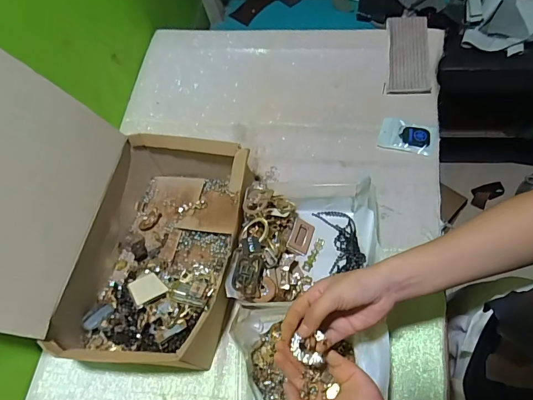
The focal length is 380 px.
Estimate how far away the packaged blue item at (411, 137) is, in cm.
69.0
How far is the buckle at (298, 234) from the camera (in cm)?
61.7
